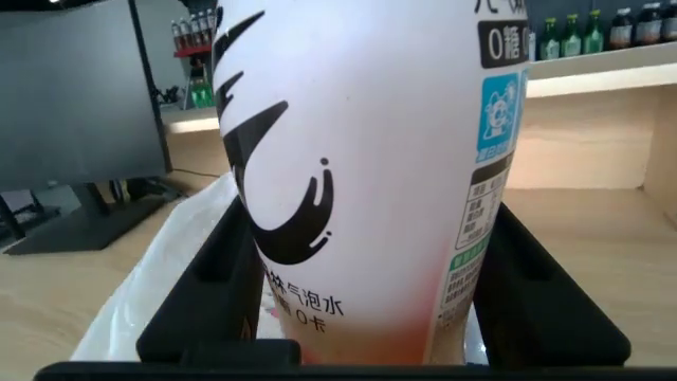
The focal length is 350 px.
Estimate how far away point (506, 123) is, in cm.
6.5
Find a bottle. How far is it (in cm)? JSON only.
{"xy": [369, 168], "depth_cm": 6.2}
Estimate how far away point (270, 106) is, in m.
0.062
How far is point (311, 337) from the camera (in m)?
0.086
